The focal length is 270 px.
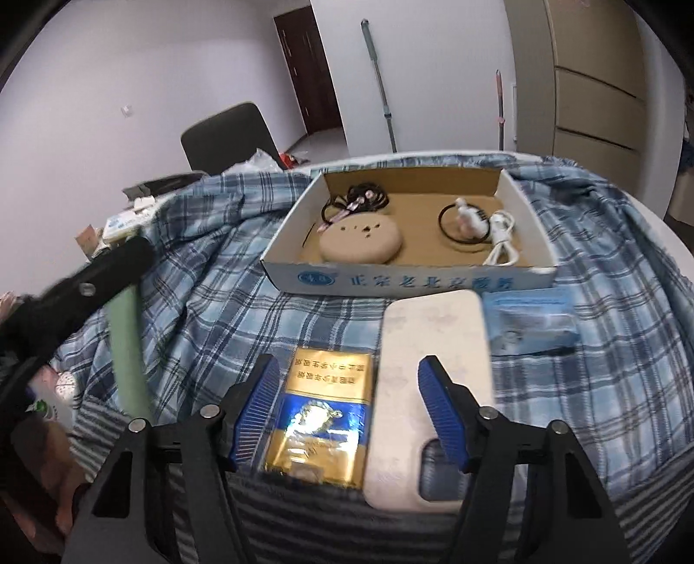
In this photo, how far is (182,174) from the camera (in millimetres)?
475

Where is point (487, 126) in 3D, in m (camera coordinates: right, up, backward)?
(0.730, 0.840, -1.043)

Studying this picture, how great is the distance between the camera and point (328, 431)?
129 mm

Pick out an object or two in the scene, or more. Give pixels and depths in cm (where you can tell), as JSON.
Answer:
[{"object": "gold-and-blue packet", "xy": [321, 417], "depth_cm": 13.6}, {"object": "open cardboard box", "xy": [278, 256]}]

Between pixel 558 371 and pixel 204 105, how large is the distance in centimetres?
263.5

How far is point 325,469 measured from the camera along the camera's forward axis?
114 mm

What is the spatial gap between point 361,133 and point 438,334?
1.393 metres

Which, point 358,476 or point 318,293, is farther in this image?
point 318,293

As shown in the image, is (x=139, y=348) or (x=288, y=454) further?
(x=288, y=454)

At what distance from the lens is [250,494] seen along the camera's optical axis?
10.4cm

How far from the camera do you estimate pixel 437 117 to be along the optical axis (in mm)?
1093

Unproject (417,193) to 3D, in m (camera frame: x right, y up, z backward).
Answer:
(0.092, 0.125, -0.320)

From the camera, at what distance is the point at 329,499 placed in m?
0.119

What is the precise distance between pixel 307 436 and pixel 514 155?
552mm

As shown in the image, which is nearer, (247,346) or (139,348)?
(139,348)

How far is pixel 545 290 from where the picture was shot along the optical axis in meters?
0.152

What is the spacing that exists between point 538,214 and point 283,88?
12.814ft

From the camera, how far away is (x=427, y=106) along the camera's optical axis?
1.061 m
